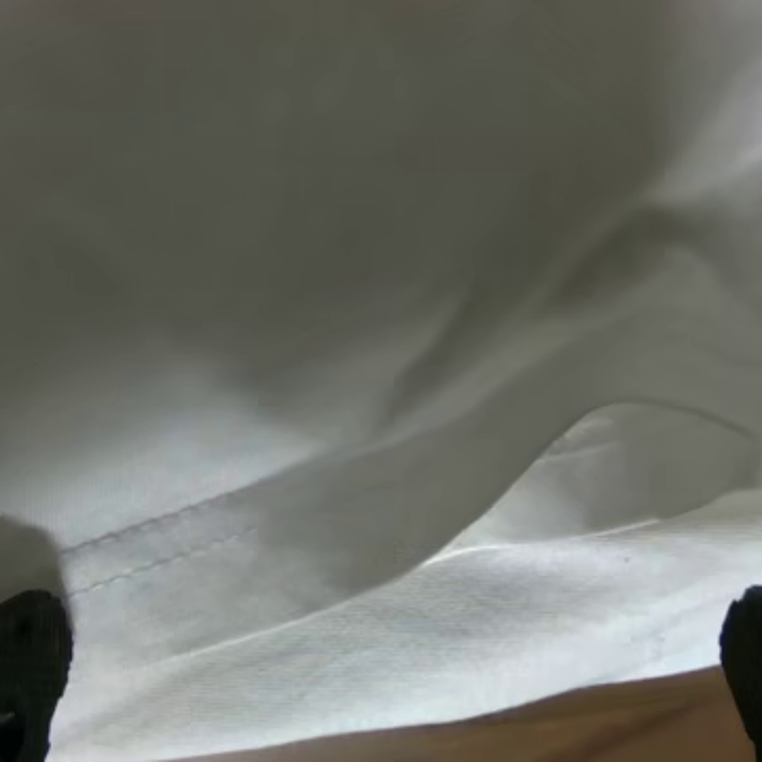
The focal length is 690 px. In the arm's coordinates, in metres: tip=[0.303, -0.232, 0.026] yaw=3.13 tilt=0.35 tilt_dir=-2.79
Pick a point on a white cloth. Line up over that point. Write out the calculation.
White cloth: at (293, 250)
Spot straight below the gripper: (345, 532)
Offset right in the picture ≈ -0.007 m
Offset up in the picture ≈ 0.049 m
Picture right, in the arm's axes = (cos(yaw), sin(yaw)) = (cos(3.13), sin(3.13)) = (-1.000, 0.012)
Picture up, in the arm's axes = (-sin(yaw), cos(yaw)) = (-0.012, -1.000)
Move = offset right × picture right + offset up × picture up = -0.007 × (-1.000, 0.012) + 0.049 × (-0.012, -1.000) = (0.006, -0.049) m
Goal = tip + move = (0.303, -0.232) + (0.006, -0.049) = (0.309, -0.281) m
Distance to move = √(0.006² + (-0.049)²) = 0.049 m
Lined up already (within 0.02 m)? 0.049 ≥ 0.02, so no
